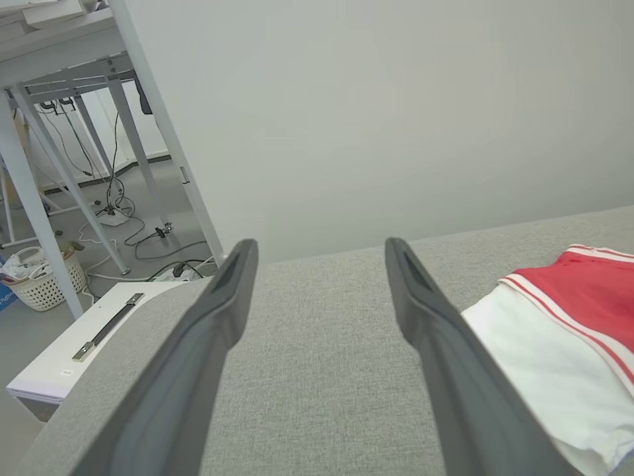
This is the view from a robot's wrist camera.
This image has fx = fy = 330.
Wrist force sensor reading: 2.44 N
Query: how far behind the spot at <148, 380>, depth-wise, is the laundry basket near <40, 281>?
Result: Approx. 102.4 centimeters.
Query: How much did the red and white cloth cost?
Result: The photo can't show that.
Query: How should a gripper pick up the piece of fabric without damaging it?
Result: Pinch a fold of it gently and lift slowly so it doesn't snag or stretch.
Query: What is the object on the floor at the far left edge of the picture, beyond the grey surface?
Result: It is a pale basket with holes in its sides and things inside it.
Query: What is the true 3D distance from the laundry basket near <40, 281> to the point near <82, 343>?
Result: Approx. 63.5 centimeters.
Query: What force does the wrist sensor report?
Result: 2.44 N
